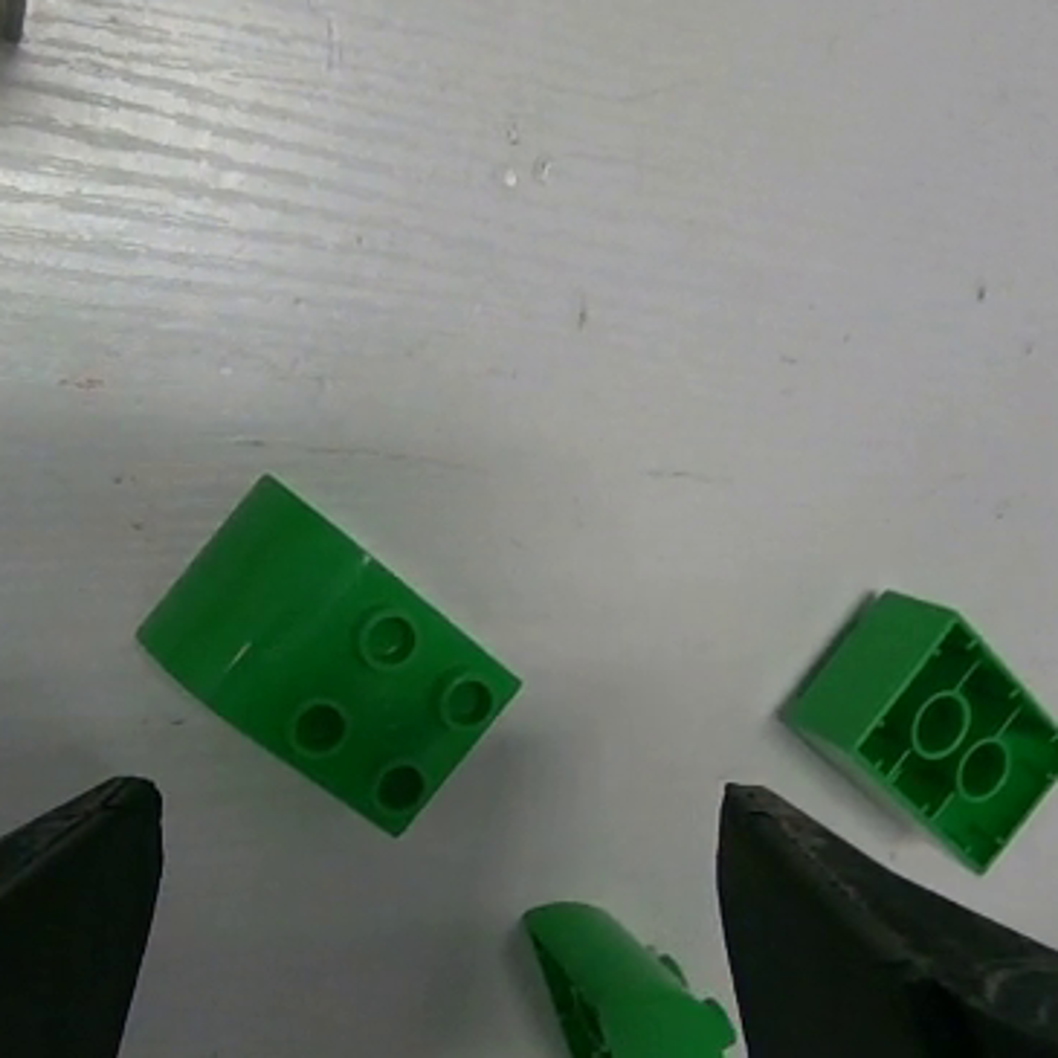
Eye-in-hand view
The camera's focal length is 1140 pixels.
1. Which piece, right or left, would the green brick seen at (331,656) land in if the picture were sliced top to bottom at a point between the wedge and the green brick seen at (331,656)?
left
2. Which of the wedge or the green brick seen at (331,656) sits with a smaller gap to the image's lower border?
the wedge
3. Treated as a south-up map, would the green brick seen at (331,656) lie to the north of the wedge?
no
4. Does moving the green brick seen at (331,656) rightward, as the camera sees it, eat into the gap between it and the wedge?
yes
